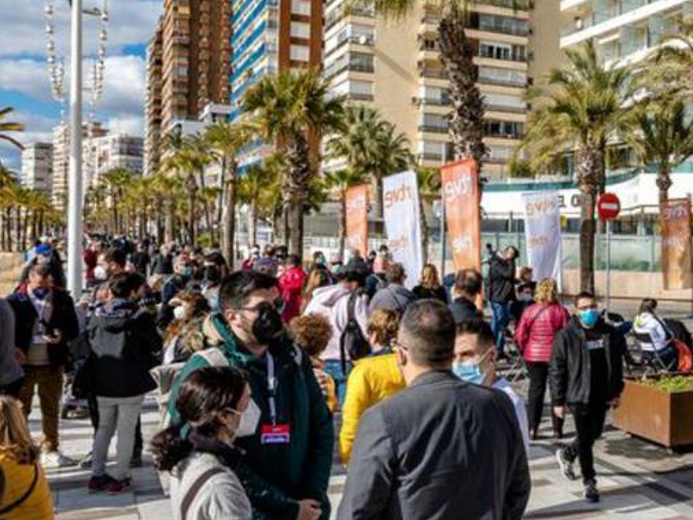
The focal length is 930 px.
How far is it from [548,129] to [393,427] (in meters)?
29.9

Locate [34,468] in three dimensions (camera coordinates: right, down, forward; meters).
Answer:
(-1.28, 0.87, 3.95)

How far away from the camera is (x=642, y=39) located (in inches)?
2286

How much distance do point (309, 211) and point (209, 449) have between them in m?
54.1

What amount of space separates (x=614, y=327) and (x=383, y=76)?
67532 mm

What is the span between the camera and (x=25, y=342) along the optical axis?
26.9 ft

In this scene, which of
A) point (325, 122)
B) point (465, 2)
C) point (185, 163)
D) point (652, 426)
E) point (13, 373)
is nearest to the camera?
point (13, 373)

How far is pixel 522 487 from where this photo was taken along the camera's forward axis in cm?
313

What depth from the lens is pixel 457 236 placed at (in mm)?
13379

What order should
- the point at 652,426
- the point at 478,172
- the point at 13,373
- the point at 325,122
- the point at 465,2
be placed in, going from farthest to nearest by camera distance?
the point at 325,122, the point at 465,2, the point at 478,172, the point at 652,426, the point at 13,373

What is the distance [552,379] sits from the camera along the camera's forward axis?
25.7ft

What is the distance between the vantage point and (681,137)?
111ft

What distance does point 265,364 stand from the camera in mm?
3773

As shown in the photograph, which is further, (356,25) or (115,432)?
(356,25)

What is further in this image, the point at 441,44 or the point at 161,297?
the point at 441,44

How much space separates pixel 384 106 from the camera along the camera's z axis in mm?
73809

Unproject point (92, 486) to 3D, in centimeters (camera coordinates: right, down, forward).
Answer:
(-212, 192, 802)

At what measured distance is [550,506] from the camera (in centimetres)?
733

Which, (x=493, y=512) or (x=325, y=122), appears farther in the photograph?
(x=325, y=122)

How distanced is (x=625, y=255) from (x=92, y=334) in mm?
26670

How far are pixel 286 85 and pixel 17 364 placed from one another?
103 feet

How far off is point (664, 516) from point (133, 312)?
4605 millimetres

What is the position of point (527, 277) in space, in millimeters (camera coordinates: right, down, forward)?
(2979, 293, 15076)
